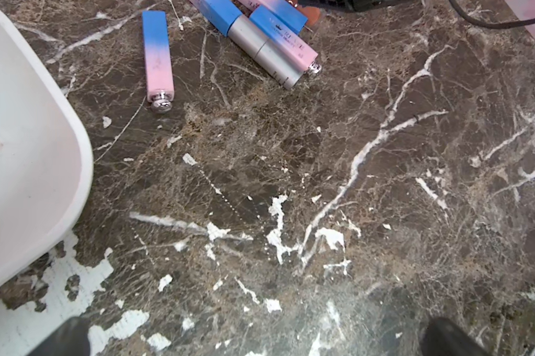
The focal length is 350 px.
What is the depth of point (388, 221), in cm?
31.3
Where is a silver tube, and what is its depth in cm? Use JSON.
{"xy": [249, 38], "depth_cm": 30.8}
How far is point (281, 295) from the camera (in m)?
0.27
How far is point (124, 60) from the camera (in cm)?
28.8
